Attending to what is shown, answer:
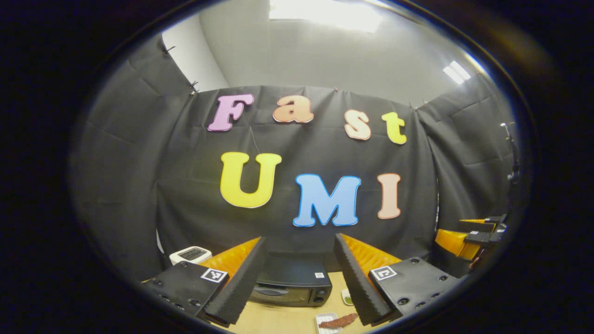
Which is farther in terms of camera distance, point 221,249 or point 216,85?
point 216,85

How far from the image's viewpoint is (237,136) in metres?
0.82

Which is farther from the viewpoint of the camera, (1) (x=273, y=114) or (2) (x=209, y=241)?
(1) (x=273, y=114)

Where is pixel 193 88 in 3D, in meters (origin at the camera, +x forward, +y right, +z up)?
(0.905, -0.949, 0.858)

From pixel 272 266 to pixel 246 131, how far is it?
817mm

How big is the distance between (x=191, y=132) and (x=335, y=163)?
3.163 feet

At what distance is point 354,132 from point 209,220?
1.03 meters

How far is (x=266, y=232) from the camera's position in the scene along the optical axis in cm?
68.8

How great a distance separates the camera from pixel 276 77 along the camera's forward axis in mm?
1900

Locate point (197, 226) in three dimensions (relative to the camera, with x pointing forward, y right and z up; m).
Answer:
(0.664, -0.576, -0.370)

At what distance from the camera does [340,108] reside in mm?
881

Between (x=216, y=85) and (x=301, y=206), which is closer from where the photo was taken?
(x=301, y=206)

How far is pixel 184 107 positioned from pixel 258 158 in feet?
2.88

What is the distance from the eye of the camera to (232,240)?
0.67 metres

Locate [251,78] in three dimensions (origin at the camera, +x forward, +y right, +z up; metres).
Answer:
(1.929, -0.759, 1.744)

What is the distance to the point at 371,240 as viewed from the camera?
27.40 inches

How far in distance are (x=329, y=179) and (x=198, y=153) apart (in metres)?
0.80

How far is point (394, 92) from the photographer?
1708 millimetres

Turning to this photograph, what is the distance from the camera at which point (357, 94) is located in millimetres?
926

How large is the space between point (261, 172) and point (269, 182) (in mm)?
73

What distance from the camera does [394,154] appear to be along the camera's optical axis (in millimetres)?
812
